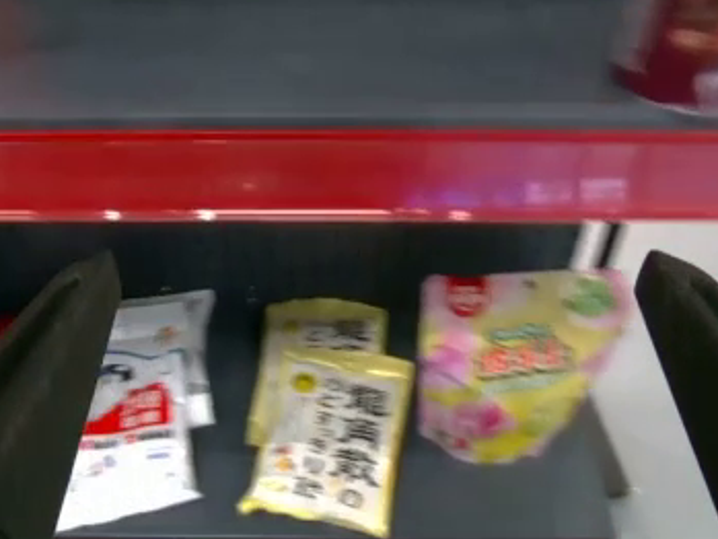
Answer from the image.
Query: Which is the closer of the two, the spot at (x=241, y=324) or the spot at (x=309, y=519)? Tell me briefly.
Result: The spot at (x=309, y=519) is closer to the camera.
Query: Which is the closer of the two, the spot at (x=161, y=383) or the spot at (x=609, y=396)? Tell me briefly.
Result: The spot at (x=161, y=383) is closer to the camera.
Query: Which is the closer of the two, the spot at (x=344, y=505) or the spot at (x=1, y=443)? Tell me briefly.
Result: The spot at (x=1, y=443) is closer to the camera.
